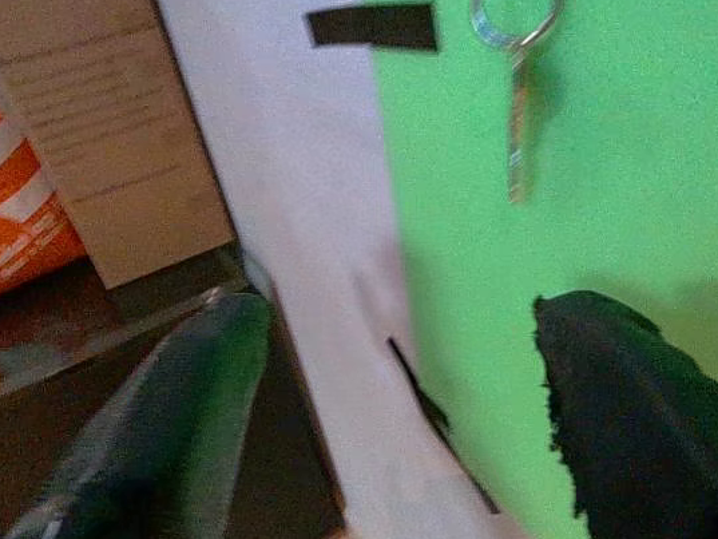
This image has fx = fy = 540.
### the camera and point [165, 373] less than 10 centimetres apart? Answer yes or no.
Yes.

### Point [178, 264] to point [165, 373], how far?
63.1 centimetres.

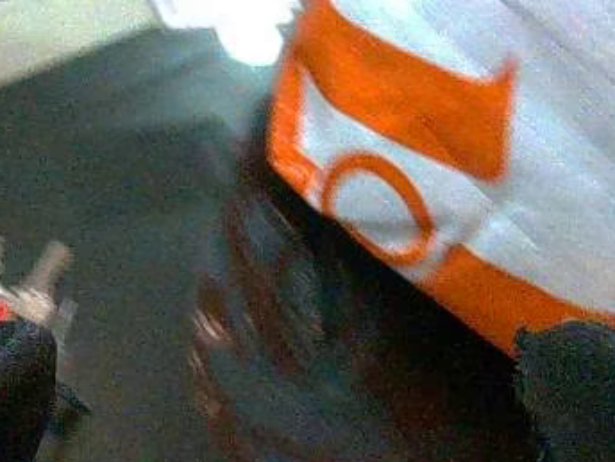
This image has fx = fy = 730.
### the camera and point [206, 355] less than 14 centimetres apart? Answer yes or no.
No.

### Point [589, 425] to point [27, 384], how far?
6.9 centimetres.

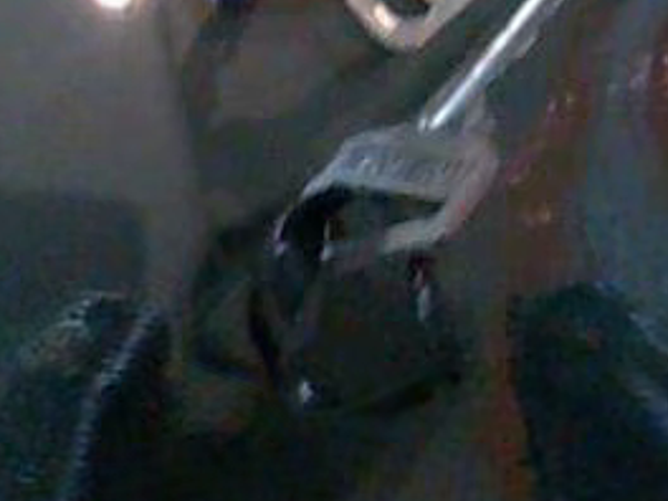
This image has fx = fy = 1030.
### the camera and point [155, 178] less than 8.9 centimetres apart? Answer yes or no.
No.

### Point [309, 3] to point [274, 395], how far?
5.1 centimetres.

